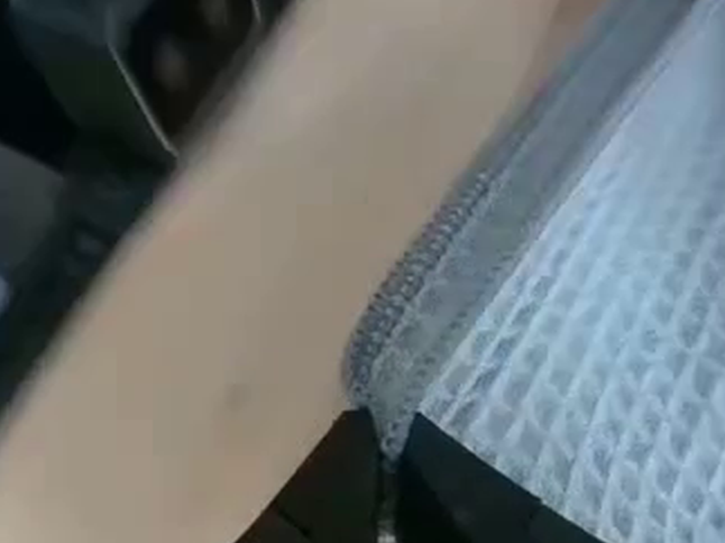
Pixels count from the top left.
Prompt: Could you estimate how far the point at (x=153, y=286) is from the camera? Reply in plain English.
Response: It's about 16.6cm away.

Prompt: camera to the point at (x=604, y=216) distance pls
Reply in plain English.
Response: I'd estimate 17.2cm.

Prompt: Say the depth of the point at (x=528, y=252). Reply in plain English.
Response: Maybe 16.4cm.

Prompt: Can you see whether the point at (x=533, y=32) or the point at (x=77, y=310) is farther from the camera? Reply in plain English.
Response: Looks like the point at (x=533, y=32).

